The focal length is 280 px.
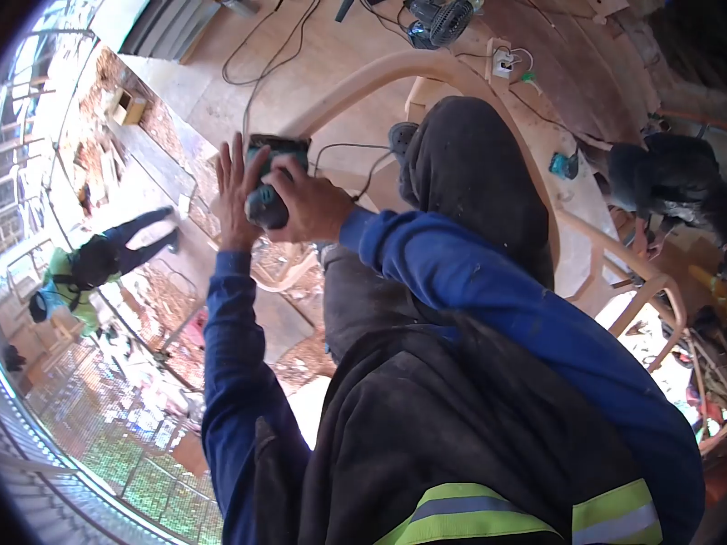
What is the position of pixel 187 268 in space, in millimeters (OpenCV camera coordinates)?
(-1542, -43, 2089)

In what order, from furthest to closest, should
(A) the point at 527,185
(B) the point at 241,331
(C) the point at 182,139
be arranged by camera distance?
(C) the point at 182,139 → (B) the point at 241,331 → (A) the point at 527,185

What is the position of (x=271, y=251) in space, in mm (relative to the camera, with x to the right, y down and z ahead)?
(-715, -163, 2096)

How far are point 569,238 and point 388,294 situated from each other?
1252mm

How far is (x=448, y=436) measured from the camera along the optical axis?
16.6cm

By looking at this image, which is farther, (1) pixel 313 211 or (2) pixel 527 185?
(1) pixel 313 211

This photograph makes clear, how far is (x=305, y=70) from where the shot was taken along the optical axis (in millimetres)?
864

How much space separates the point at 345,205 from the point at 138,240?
2.756 m

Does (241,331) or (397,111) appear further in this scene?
(397,111)

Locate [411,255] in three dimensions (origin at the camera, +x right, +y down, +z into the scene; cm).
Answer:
(5.4, -1.9, 31.2)

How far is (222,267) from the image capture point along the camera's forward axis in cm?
37.6

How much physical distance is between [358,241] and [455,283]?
139 millimetres

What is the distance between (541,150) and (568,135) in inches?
7.54

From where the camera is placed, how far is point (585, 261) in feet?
3.711

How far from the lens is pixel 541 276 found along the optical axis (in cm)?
30.1

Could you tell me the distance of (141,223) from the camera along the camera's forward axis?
183.6 cm

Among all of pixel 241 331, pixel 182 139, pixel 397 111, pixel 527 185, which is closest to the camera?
pixel 527 185

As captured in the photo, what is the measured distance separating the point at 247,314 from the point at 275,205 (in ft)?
0.518

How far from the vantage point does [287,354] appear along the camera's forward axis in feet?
8.364

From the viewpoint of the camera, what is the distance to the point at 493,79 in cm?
77.4

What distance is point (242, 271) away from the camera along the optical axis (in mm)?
381

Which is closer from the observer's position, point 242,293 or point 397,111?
point 242,293

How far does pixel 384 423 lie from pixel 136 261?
7.760 feet
